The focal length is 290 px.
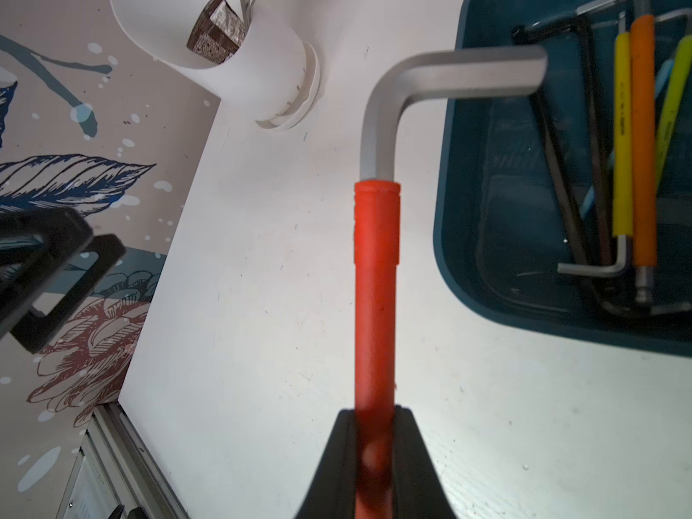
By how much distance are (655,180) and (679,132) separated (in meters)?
0.04

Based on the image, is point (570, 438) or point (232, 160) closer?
point (570, 438)

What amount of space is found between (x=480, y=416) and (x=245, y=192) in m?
0.37

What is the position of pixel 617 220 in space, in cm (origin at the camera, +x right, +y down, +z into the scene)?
(16.8, -2.2, 16.6)

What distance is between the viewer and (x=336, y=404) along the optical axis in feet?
0.88

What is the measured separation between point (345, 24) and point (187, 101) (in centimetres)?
30.9

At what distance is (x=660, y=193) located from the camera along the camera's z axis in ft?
0.55

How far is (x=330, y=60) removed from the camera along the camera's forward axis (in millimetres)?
363

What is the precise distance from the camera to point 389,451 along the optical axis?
78 mm

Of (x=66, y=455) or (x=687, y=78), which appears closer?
(x=687, y=78)

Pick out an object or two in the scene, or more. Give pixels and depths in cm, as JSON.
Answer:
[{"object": "storage box", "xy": [449, 225], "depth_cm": 18.8}]

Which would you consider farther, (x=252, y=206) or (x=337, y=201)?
(x=252, y=206)

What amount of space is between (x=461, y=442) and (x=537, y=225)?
15.7 centimetres

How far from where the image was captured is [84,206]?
1.510 ft

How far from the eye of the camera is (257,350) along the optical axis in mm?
338

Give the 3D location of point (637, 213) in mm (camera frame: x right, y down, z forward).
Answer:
(176, -26, 161)

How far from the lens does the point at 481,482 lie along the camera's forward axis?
193mm

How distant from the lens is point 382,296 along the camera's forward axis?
0.07 meters
